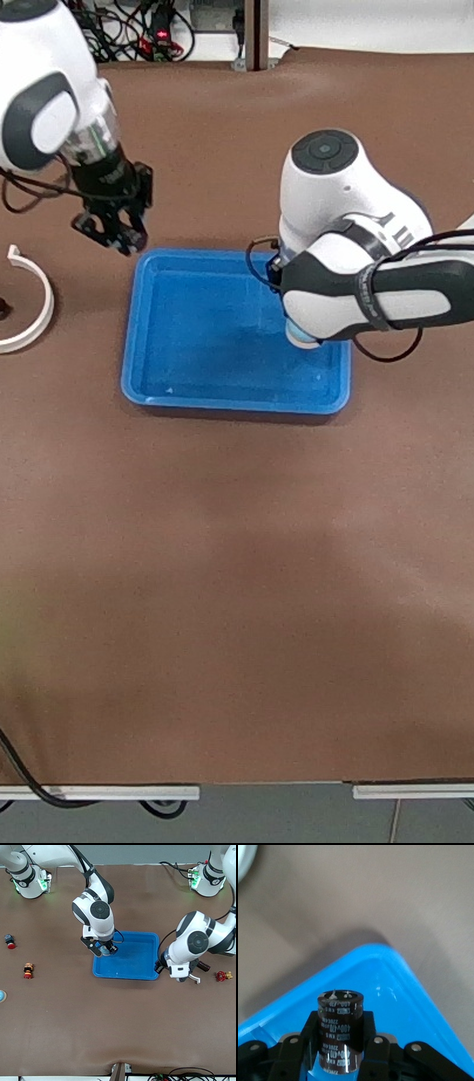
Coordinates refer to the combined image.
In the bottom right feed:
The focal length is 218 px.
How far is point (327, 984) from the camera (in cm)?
26.7
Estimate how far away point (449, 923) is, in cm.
23.9
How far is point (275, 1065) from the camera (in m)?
0.090
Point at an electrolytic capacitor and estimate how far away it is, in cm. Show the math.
Location: (340, 1031)
Edge pixels: (319, 1032), (363, 1032)
Size in pixels = 363 - 319 = 44 px
Actual size ≈ 2.7 cm
Depth = focal length · actual size / size in pixels = 218 · 2.7 / 44 = 13.4 cm
